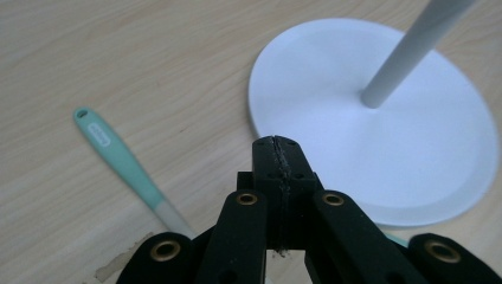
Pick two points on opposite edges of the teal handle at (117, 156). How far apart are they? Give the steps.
True span ≈ 1.7 cm
Edge pixels: (109, 164), (128, 148)
Span in the image = √((128 − 109)² + (164 − 148)²) = 25 px
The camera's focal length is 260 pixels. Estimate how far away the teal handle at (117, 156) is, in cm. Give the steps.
Depth = focal length × true span / span in the image = 260 × 1.7 / 25 = 17.7 cm
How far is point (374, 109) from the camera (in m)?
0.214
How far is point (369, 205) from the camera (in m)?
0.174
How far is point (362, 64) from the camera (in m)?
0.238
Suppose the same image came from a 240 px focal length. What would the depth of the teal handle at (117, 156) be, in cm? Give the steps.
Depth = focal length × true span / span in the image = 240 × 1.7 / 25 = 16.3 cm
